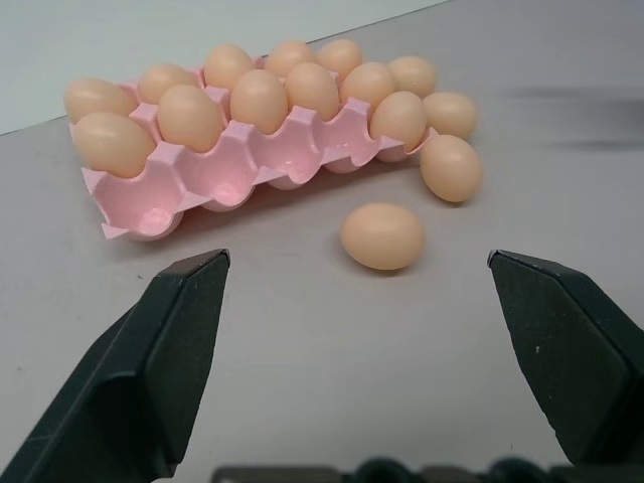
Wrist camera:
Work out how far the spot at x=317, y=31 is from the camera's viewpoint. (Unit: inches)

Around 16.6 in.

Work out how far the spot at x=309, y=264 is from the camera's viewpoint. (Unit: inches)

Around 9.1 in.

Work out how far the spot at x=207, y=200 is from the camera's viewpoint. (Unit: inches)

Around 8.5 in.

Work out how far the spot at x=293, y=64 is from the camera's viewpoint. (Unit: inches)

Around 11.6 in.

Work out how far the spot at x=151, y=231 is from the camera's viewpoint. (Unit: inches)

Around 9.0 in.

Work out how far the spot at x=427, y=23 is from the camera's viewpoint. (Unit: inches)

Around 18.5 in.

